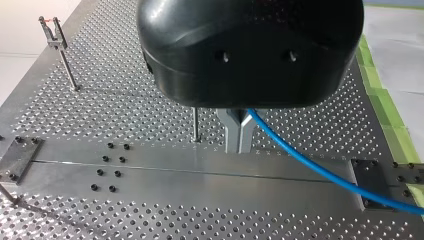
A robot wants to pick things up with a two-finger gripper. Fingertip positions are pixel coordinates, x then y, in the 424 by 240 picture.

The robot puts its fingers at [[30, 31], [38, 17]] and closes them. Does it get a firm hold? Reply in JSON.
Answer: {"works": false, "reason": "misses"}

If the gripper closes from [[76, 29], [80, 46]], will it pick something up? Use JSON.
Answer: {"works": false, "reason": "misses"}

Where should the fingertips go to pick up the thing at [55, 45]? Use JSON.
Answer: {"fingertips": [[36, 32], [69, 32]]}

